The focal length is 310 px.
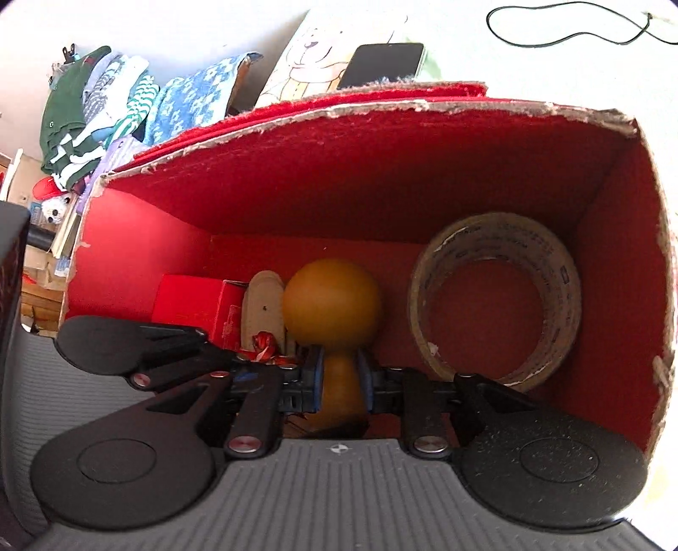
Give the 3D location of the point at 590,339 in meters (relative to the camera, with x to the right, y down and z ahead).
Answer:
(0.097, 0.025, 0.092)

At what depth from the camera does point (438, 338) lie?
18.1 cm

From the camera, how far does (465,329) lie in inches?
6.94

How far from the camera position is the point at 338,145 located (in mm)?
110

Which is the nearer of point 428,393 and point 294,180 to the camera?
point 428,393

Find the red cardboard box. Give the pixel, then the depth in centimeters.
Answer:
[381, 169], 12.1 centimeters

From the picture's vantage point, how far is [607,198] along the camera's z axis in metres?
0.080

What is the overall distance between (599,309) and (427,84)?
0.326 feet

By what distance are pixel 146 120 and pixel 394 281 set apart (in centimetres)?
56.3

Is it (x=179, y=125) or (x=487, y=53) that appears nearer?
(x=487, y=53)

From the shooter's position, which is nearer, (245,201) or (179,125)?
(245,201)

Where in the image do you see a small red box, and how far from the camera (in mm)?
[190,308], 208 mm

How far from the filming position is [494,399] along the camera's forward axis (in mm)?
76

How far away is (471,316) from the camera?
176mm

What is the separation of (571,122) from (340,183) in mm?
100

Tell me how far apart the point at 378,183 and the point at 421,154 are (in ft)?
0.101

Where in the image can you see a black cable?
(579, 30)

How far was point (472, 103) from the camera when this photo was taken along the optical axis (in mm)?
76

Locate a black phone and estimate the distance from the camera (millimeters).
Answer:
[383, 62], 249 millimeters

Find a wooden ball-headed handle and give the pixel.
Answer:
(331, 302)

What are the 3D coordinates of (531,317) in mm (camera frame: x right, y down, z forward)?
(113, 26, 161)

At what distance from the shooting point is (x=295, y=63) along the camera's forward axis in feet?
1.037
